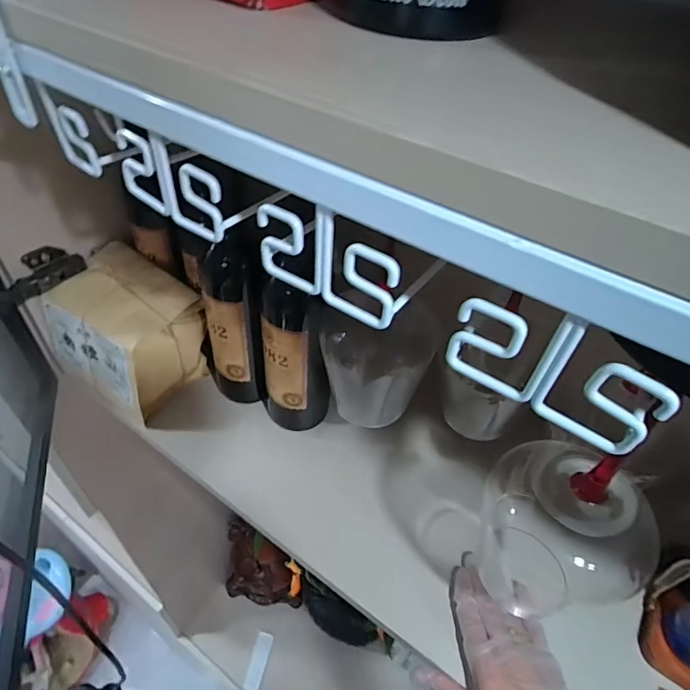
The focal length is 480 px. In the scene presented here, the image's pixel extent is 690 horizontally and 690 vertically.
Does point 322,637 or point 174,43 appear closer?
point 174,43

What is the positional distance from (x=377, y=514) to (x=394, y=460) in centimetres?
6.7

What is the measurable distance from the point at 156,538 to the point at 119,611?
1015 mm

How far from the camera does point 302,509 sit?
0.495 m

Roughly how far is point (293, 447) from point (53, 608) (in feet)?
5.411

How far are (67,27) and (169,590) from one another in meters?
1.418

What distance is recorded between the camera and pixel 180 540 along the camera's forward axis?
133.7cm

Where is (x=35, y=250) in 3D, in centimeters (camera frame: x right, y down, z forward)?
(-33.1, -10.1, 50.8)

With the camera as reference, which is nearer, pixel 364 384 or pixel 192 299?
pixel 364 384

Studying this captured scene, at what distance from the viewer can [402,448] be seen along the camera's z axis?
0.546 meters

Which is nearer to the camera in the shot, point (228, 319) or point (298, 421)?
point (228, 319)

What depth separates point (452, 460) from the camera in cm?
53.4

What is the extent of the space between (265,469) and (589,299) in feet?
1.412

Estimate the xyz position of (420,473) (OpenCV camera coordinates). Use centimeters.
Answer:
(8.4, 14.3, 52.9)

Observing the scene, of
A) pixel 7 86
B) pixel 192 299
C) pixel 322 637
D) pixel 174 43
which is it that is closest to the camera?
pixel 7 86

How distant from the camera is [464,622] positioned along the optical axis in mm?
414

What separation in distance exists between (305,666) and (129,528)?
610 mm

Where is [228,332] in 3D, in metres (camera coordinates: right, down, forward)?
(-0.121, -0.013, 0.493)

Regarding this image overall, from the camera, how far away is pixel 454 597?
43.0 centimetres

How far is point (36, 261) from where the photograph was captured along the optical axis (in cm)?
51.2

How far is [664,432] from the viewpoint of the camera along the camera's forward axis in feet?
1.284

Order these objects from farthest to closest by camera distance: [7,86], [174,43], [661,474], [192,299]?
[192,299] → [661,474] → [174,43] → [7,86]

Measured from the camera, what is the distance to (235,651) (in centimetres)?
132.1
